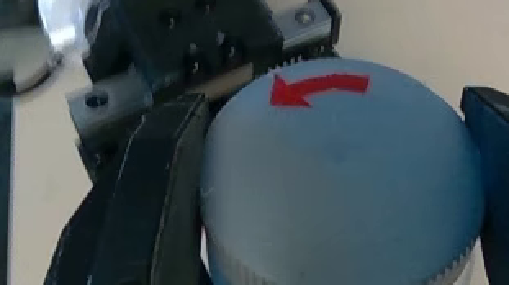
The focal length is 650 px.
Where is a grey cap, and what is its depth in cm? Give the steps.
Location: (344, 190)
Endpoints: (202, 194), (481, 194)
Size in the image = 481 - 202 = 279 px
Real size ≈ 4.7 cm
Distance from the camera = focal length · real size / size in the image = 650 · 4.7 / 279 = 10.9 cm
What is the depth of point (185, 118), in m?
0.11
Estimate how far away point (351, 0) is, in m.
0.43
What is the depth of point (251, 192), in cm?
10.8
